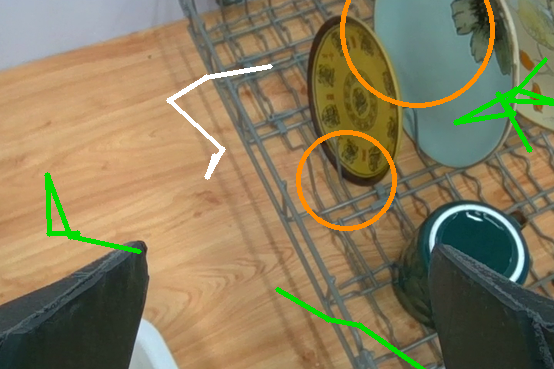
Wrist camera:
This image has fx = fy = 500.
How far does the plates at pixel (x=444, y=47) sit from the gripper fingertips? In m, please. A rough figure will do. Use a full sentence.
Measured from the fingertips, the plates at pixel (x=444, y=47) is 0.35 m away.
